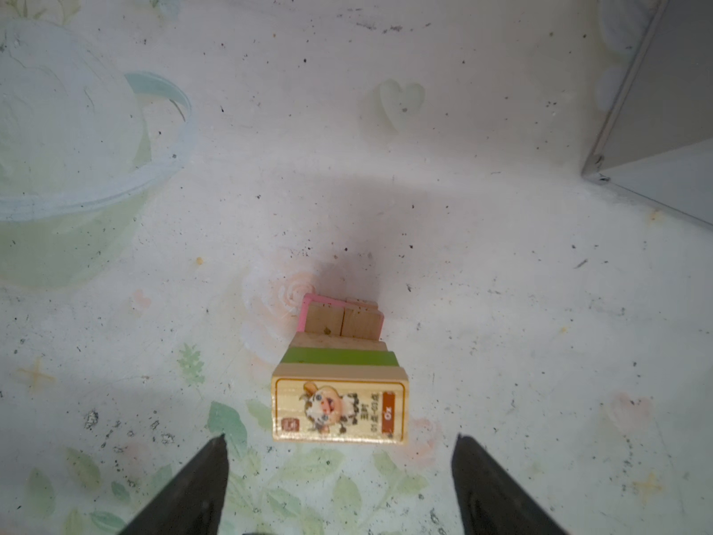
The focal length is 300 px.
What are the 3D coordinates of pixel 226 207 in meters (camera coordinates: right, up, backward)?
(-0.105, 0.044, -0.237)

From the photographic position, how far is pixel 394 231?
240 millimetres

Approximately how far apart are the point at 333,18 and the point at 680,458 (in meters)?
0.430

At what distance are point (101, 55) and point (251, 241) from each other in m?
0.173

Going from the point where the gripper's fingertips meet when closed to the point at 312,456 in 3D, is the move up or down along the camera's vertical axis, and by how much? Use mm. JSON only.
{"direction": "down", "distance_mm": 99}

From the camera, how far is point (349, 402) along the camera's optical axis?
0.127 m

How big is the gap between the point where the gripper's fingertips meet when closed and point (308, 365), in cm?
5.1

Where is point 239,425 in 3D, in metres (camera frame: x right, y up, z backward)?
(-0.103, -0.129, -0.249)

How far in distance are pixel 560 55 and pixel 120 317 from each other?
391 millimetres

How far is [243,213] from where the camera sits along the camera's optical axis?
23.7 cm

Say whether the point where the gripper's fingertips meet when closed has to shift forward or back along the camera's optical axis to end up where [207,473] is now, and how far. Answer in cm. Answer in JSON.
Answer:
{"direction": "back", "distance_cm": 1.7}

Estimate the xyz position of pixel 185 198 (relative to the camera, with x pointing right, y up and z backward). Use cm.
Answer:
(-13.7, 5.1, -23.6)

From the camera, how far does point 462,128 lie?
0.774 ft

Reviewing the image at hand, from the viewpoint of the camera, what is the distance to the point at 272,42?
229 millimetres

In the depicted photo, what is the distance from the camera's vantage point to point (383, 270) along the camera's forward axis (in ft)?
0.794

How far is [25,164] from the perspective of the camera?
23.2 cm

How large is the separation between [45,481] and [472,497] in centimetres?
38.3

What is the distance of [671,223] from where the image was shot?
243 mm

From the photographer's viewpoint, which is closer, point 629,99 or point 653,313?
point 629,99

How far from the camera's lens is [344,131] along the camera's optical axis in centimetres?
23.4

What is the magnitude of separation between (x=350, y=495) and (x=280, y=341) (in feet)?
0.469

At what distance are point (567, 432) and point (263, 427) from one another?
256 millimetres

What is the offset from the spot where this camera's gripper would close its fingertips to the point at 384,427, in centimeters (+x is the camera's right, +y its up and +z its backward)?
(1.8, -1.0, -3.7)

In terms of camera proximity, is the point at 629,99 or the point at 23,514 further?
the point at 23,514
